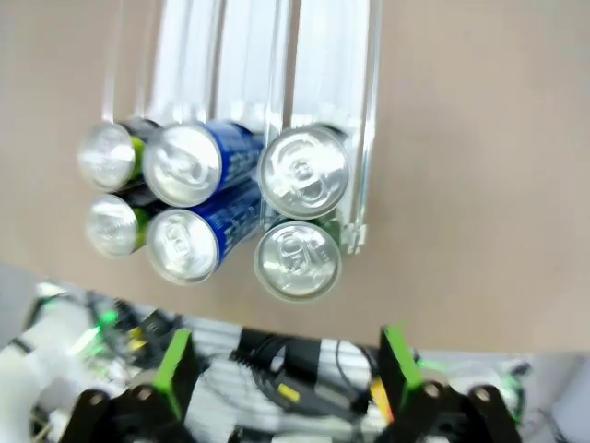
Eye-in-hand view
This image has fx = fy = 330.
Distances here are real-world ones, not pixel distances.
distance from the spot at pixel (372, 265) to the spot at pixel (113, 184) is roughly twenty-five centimetres
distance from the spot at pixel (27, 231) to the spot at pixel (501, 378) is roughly eighty-five centimetres
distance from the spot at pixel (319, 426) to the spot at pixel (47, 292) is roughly sixty-eight centimetres
